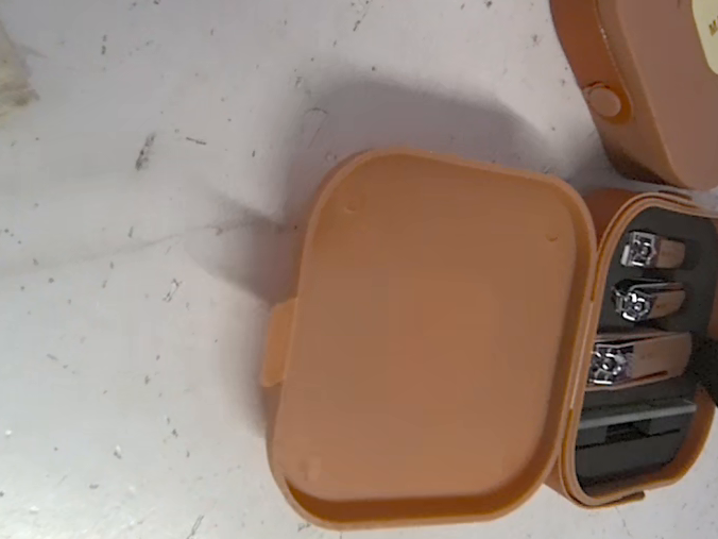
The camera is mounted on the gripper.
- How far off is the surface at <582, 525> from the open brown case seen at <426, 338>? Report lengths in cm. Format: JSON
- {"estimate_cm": 13.7}
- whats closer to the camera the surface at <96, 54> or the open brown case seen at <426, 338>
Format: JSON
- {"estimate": "surface at <96, 54>"}
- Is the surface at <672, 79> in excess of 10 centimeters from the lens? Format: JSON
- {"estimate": true}
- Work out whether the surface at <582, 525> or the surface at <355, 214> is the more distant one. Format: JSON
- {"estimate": "surface at <582, 525>"}
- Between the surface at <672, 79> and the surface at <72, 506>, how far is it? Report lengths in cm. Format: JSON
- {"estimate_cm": 23.1}
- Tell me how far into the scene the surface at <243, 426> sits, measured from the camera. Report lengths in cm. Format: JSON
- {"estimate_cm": 22.1}
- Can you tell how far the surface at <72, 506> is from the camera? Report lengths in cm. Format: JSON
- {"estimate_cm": 19.5}
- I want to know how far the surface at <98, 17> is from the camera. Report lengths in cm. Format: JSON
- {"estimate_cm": 17.4}
